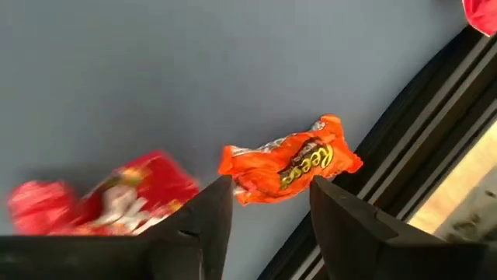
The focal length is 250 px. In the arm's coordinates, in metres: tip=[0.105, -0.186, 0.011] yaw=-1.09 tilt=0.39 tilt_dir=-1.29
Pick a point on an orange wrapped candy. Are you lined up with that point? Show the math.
Orange wrapped candy: at (289, 168)
Spot straight below the gripper: (273, 183)
Gap right in the image ~ 0.009 m
Gap up in the image ~ 0.004 m
Image right, in the arm's axes = (cos(yaw), sin(yaw)) = (cos(-1.09), sin(-1.09)) = (0.462, -0.887)
Image up, in the arm's axes = (-sin(yaw), cos(yaw)) = (0.887, 0.462)
Move = gap right * image right + gap up * image up = 0.009 * (0.462, -0.887) + 0.004 * (0.887, 0.462) = (0.008, -0.006) m
Target = tip + move = (0.105, -0.186) + (0.008, -0.006) = (0.113, -0.192) m
Distance to move = sqrt(0.008**2 + (-0.006)**2) = 0.010 m
Lined up (within 0.02 m)? 0.010 < 0.02, so yes
